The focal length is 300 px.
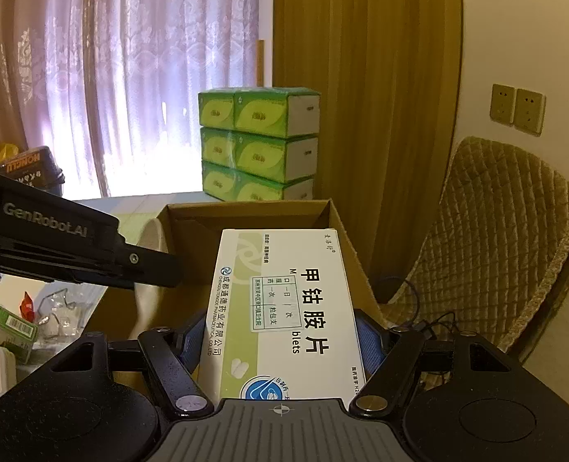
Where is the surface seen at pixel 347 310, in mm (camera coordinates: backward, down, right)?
(-131, 35, 28)

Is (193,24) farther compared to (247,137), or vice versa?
(193,24)

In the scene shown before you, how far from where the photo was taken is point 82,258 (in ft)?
0.314

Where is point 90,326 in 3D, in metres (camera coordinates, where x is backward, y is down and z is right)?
(-0.189, 0.070, -0.145)

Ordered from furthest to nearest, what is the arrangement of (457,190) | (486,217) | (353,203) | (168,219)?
(353,203) → (457,190) → (486,217) → (168,219)

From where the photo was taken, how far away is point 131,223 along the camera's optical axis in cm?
60.3

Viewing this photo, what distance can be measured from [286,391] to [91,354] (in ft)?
0.225

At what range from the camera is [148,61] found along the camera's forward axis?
126.5cm

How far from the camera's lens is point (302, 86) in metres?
0.655

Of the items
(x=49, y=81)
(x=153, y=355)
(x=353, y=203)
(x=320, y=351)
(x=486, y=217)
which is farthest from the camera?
(x=49, y=81)

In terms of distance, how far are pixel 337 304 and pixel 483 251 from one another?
59.1cm

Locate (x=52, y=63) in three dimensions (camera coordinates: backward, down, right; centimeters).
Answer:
(-111.5, -91.3, -123.5)

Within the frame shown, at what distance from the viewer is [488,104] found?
57.9 cm

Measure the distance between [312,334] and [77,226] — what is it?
100 mm

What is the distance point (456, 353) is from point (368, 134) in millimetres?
732

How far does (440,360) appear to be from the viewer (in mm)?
77

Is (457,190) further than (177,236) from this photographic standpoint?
Yes

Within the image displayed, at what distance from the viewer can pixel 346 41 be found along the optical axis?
60.9cm

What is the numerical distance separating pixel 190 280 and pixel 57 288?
0.243 meters

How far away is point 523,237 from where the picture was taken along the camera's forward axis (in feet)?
1.470

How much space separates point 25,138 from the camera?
1.262m

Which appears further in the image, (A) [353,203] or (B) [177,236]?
(A) [353,203]

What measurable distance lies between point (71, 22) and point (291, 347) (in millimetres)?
1825
